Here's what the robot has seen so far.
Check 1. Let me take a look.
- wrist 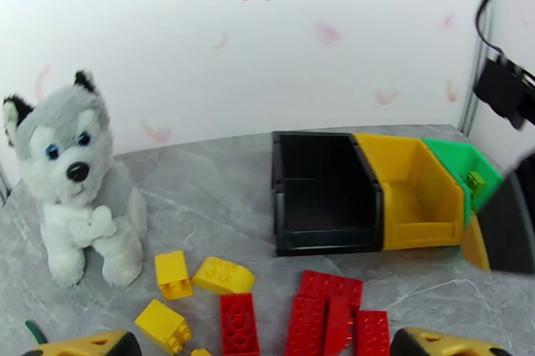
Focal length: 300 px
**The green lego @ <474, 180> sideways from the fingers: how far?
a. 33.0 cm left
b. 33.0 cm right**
b

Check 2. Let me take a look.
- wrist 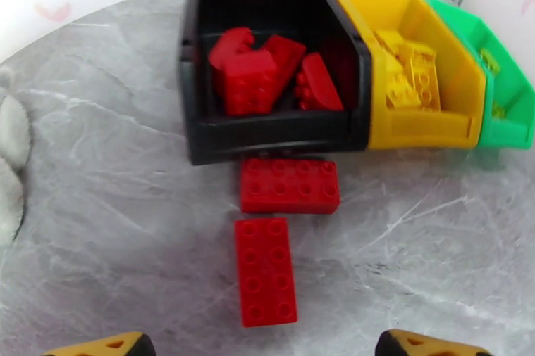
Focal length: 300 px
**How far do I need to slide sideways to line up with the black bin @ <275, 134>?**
0.4 cm right.

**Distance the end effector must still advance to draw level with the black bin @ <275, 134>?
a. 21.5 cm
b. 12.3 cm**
b

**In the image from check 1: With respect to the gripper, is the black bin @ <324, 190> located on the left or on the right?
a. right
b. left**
a

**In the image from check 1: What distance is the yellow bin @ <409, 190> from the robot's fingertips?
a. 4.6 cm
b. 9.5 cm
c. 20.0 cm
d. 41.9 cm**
d

